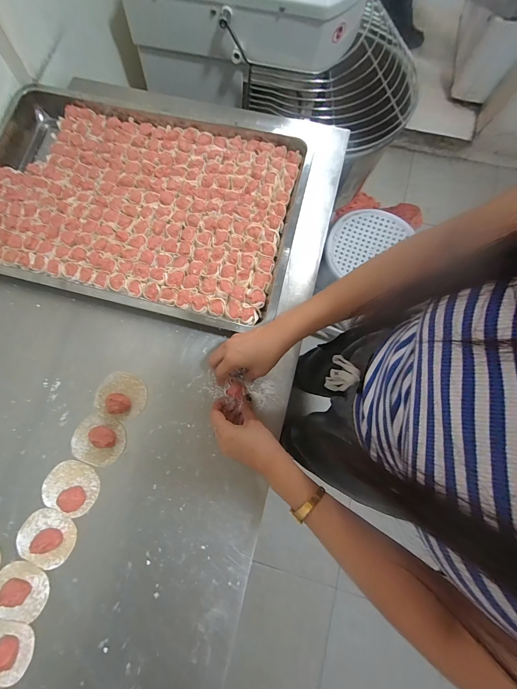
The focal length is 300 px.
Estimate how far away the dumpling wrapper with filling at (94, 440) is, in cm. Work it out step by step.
Edges: (70, 440), (126, 440)
Real size ≈ 8.9 cm
Apparent size = 126 − 70 = 56 px
Depth = focal length × real size ÷ apparent size = 300 × 8.9 ÷ 56 = 47.7 cm
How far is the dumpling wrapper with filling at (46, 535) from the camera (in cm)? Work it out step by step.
Edges: (60, 512), (32, 563)
Real size ≈ 8.7 cm
Apparent size = √((60 − 32)² + (563 − 512)²) = 58 px
Depth = focal length × real size ÷ apparent size = 300 × 8.7 ÷ 58 = 45.0 cm
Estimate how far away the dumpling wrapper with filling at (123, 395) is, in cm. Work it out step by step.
Edges: (94, 397), (147, 397)
Real size ≈ 8.7 cm
Apparent size = 147 − 94 = 53 px
Depth = focal length × real size ÷ apparent size = 300 × 8.7 ÷ 53 = 49.2 cm
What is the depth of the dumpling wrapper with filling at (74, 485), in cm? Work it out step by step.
Edges: (47, 476), (96, 499)
Real size ≈ 8.5 cm
Apparent size = √((96 − 47)² + (499 − 476)²) = 54 px
Depth = focal length × real size ÷ apparent size = 300 × 8.5 ÷ 54 = 47.2 cm
